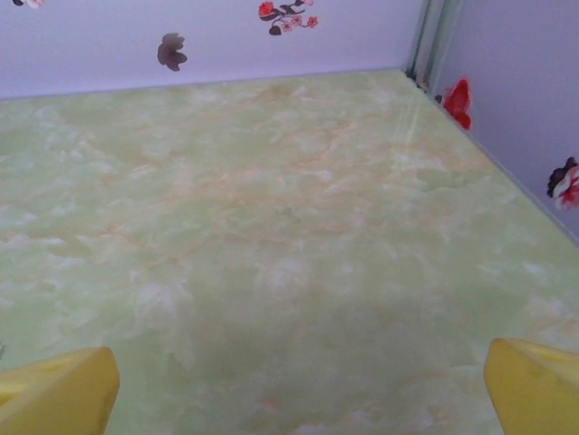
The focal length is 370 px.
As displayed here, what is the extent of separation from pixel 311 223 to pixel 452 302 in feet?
0.338

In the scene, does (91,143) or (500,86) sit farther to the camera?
(500,86)

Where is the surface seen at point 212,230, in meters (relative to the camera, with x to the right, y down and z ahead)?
(-0.053, 0.009, 0.255)

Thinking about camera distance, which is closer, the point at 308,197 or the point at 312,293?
the point at 312,293

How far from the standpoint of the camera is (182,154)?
0.317m

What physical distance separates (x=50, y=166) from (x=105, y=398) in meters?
0.275

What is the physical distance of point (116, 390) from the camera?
3.77 inches

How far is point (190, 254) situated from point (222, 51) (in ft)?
0.958

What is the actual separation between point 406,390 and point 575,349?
0.100m

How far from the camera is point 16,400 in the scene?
67 millimetres

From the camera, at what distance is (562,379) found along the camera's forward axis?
0.068m

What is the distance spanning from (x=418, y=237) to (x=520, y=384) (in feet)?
0.591

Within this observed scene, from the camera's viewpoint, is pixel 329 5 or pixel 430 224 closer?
pixel 430 224

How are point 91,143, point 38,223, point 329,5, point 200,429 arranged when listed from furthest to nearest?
point 329,5
point 91,143
point 38,223
point 200,429

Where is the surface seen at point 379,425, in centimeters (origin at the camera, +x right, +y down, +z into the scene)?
(4.2, 9.6, 17.0)

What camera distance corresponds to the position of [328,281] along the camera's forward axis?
0.226 metres

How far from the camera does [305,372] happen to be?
0.186 m

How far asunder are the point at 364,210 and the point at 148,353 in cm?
16.9

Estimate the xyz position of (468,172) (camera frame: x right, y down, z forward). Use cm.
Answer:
(14.9, -3.7, 30.6)

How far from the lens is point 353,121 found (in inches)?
14.22

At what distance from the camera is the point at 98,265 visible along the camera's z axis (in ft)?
0.763

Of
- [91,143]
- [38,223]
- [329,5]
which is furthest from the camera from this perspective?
[329,5]

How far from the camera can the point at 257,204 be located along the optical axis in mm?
275
